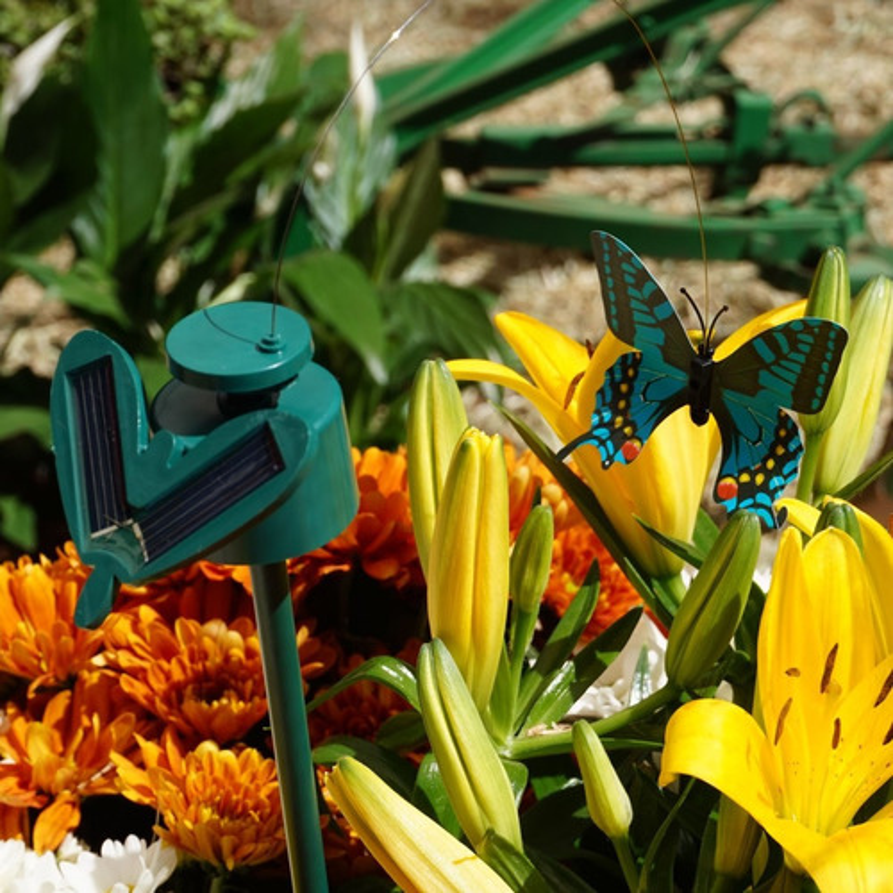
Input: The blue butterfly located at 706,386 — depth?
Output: 716 mm
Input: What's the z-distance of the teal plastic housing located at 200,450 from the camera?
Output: 613 mm
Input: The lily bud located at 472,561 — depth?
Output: 697 mm
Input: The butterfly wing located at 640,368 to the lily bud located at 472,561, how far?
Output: 87 mm
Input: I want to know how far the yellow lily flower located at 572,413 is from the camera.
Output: 774 mm
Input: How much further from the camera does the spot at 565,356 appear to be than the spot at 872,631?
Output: 124 mm
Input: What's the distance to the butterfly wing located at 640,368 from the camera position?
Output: 721 mm
